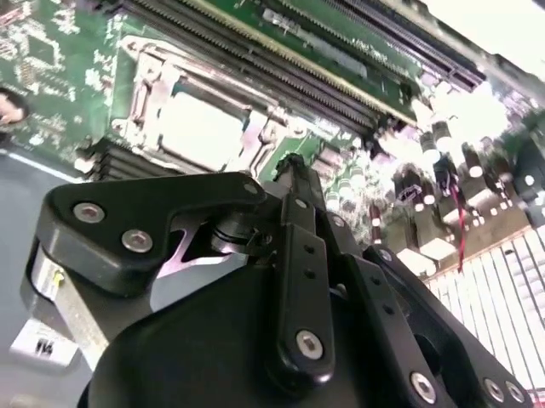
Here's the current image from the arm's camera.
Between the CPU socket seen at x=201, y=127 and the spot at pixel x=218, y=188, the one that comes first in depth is the spot at pixel x=218, y=188.
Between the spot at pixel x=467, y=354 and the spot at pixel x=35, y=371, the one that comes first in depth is the spot at pixel x=467, y=354.
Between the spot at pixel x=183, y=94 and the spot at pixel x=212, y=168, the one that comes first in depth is the spot at pixel x=183, y=94.
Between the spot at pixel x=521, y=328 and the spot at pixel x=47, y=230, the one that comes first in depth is the spot at pixel x=47, y=230.
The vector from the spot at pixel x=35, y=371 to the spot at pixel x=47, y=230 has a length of 15.5 cm.
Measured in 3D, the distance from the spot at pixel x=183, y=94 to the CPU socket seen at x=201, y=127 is 2.0 cm.
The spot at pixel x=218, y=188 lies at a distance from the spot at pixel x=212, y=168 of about 10.6 cm.
